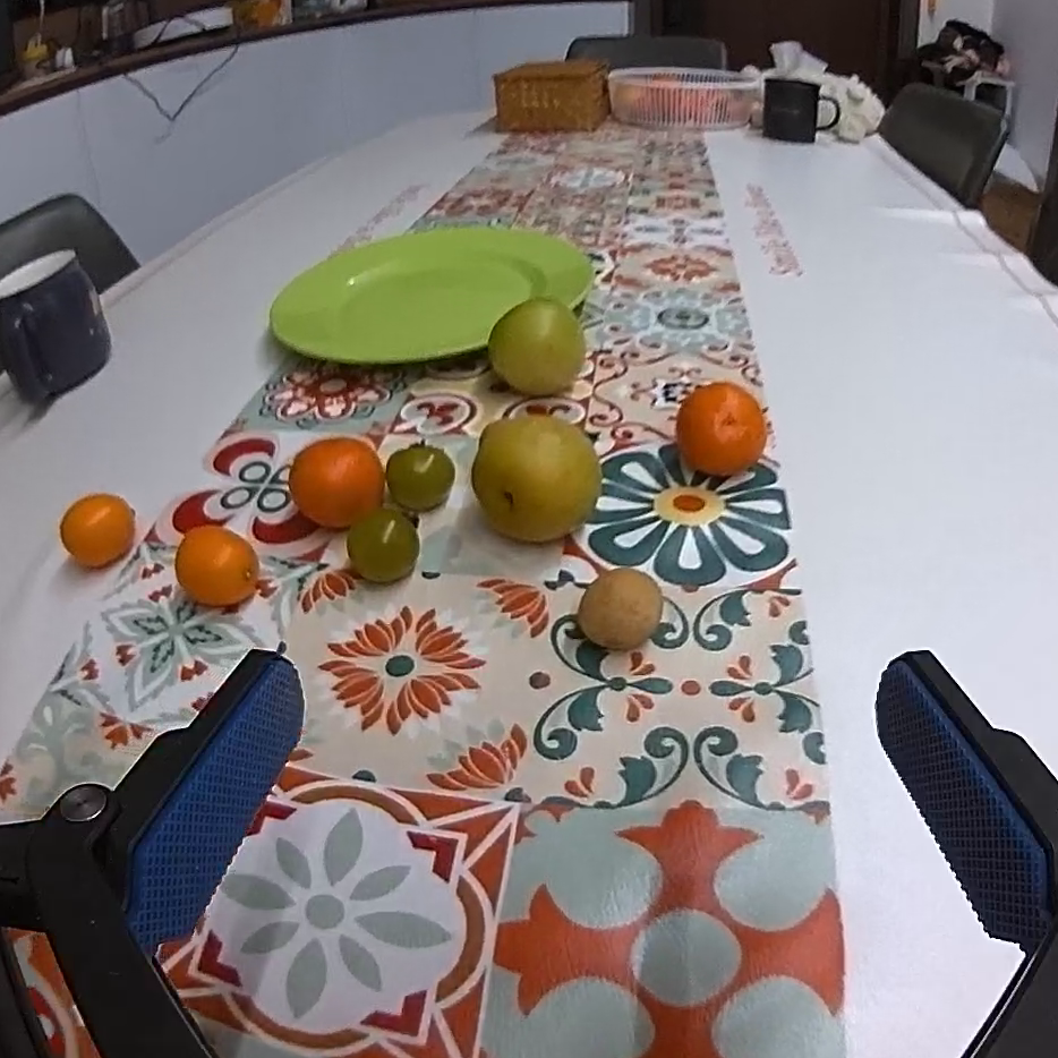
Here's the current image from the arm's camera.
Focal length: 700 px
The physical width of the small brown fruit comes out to 1.0 inches.
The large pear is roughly 1.9 inches across.
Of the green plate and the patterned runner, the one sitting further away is the green plate.
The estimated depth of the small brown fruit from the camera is 8.7 inches.
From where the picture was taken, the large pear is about 9.9 inches away.
